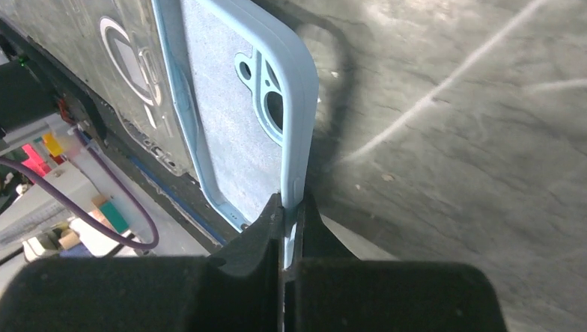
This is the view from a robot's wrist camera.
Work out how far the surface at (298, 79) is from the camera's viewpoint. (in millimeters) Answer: about 83 millimetres
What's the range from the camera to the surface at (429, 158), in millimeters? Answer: about 92 millimetres
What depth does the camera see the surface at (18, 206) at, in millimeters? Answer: about 690 millimetres
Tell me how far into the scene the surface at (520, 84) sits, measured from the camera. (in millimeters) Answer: about 65 millimetres
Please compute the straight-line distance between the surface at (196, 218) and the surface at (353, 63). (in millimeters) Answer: about 241 millimetres
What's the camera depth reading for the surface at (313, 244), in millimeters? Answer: about 86 millimetres
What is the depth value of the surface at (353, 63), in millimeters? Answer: about 91 millimetres
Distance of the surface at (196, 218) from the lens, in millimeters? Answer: about 295 millimetres
